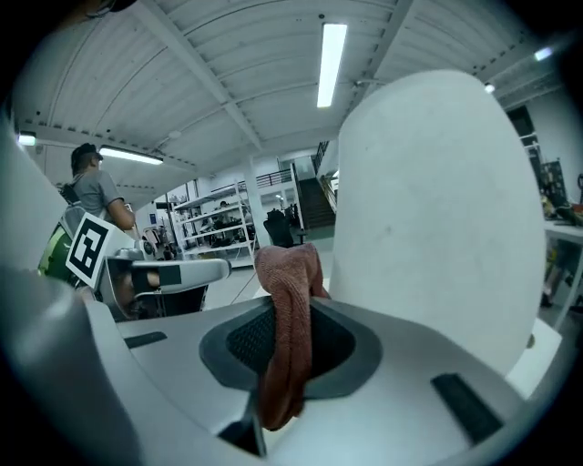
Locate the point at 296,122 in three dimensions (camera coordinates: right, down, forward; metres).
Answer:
(0.091, -2.221, 2.414)

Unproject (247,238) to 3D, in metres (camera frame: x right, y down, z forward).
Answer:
(-0.927, 0.173, 2.757)

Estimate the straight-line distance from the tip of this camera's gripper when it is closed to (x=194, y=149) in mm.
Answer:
3637

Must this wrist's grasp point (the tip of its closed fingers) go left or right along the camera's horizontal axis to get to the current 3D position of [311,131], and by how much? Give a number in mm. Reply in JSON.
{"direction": "right", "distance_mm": 472}

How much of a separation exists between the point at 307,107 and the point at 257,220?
2.565 meters

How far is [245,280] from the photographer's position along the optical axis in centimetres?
246.7

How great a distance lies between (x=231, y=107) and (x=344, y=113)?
2172 millimetres

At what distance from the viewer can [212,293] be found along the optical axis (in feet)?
7.143

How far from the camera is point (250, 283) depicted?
231.8 centimetres

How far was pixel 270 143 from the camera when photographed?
2909 millimetres

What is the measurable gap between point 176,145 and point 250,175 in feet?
5.734

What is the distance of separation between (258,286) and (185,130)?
3.038m

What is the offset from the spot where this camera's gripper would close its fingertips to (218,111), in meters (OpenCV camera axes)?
(-1.168, -1.935, 1.510)

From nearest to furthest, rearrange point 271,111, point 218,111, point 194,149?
point 218,111
point 271,111
point 194,149

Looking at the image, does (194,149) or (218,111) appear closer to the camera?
(218,111)

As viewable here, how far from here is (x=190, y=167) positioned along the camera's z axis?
2.954 meters

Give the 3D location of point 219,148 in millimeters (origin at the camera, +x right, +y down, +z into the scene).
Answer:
(-1717, -1905, 2733)

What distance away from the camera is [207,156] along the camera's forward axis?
2.860m

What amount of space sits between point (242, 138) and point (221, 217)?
1.949m

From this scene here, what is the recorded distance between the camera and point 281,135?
281.7 cm

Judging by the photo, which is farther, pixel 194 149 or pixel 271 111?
pixel 194 149

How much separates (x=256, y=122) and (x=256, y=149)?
81.3 centimetres

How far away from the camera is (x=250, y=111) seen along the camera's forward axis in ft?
6.045

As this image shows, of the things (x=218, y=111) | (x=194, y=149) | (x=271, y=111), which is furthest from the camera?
(x=194, y=149)

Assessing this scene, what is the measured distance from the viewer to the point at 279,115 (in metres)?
2.106
